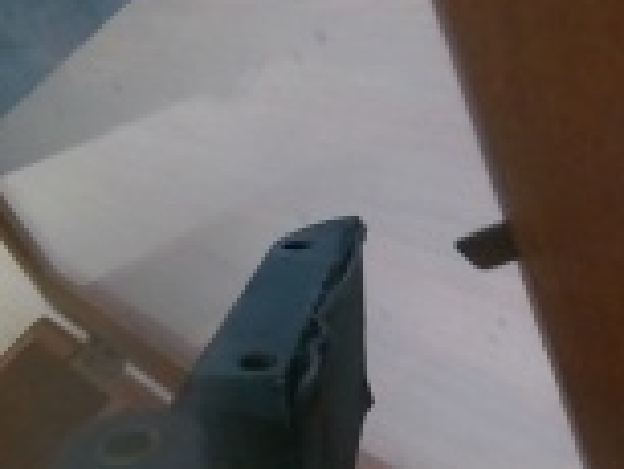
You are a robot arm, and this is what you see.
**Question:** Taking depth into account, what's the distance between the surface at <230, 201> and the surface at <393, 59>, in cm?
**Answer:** 7.6 cm.

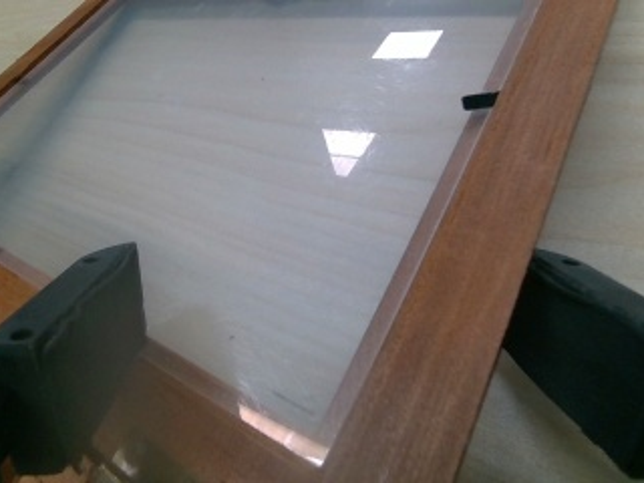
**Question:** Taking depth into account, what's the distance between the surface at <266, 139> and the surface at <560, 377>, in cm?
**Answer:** 12.9 cm.

